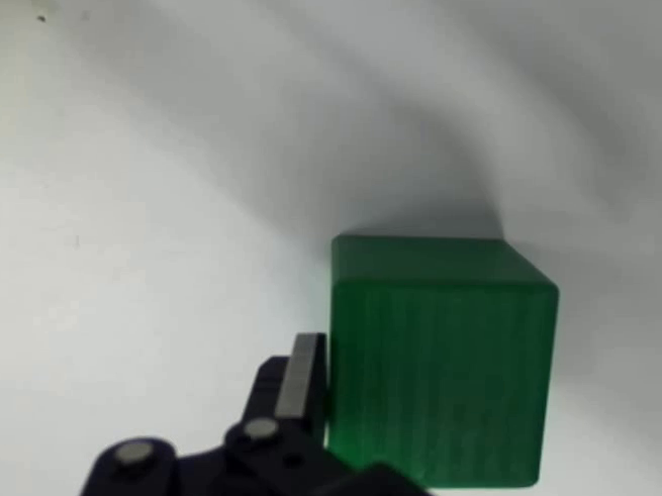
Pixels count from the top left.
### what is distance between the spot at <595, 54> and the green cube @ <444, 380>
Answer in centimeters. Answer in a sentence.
The spot at <595, 54> and the green cube @ <444, 380> are 10.0 cm apart.

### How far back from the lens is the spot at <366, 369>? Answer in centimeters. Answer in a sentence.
The spot at <366, 369> sits 15.2 cm from the camera.

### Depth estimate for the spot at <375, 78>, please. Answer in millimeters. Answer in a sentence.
The distance between the lens and the spot at <375, 78> is 187 mm.

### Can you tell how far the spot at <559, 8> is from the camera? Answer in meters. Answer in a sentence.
From the viewpoint of this photo, the spot at <559, 8> is 0.183 m away.

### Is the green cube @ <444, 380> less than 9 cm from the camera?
No

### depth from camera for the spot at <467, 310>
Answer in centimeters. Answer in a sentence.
The spot at <467, 310> has a depth from the camera of 14.9 cm.

